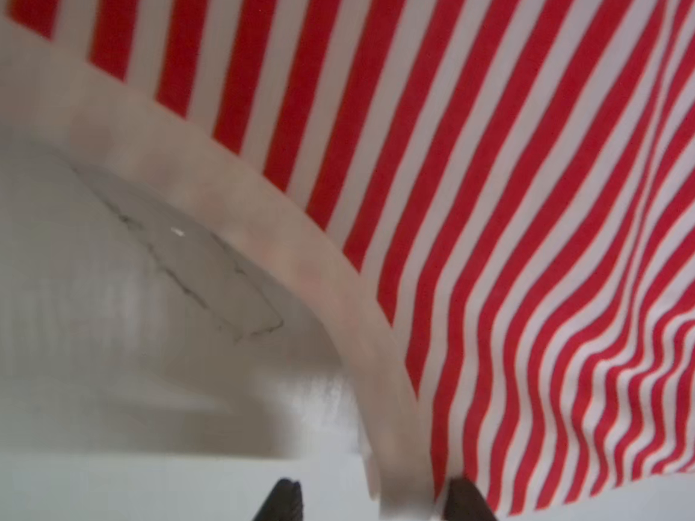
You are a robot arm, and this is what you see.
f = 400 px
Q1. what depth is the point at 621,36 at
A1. 7.8 centimeters

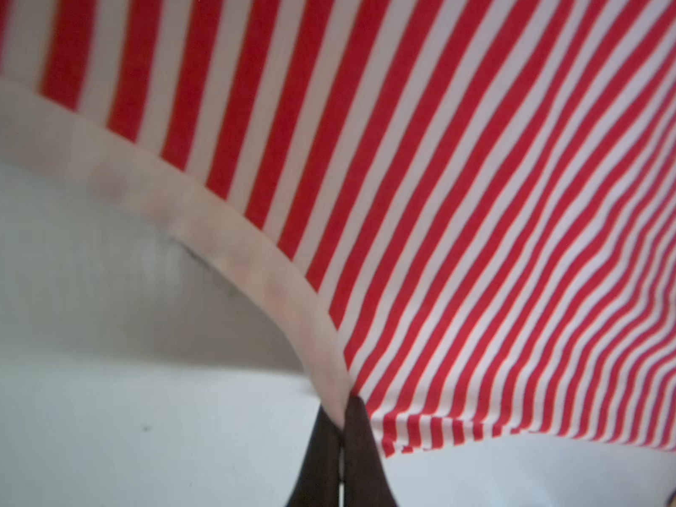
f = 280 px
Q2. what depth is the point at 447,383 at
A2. 11.5 centimeters

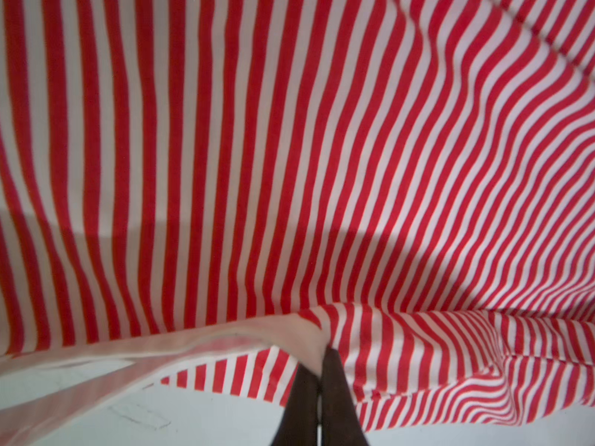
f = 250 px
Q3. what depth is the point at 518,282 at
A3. 14.9 centimeters

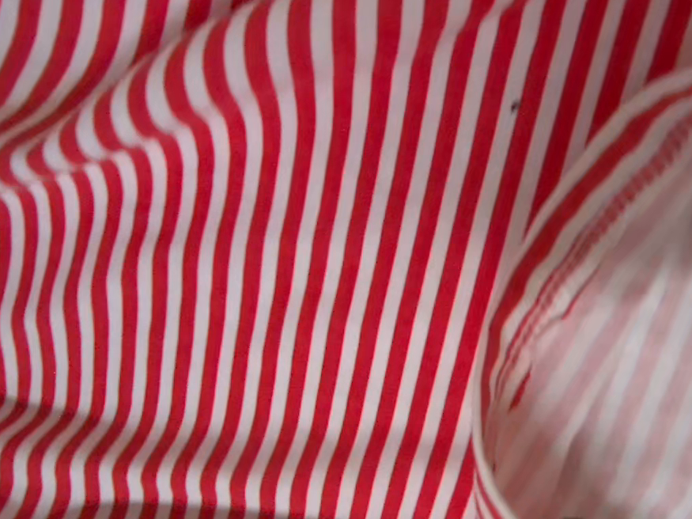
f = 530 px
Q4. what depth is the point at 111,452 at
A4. 19.1 centimeters

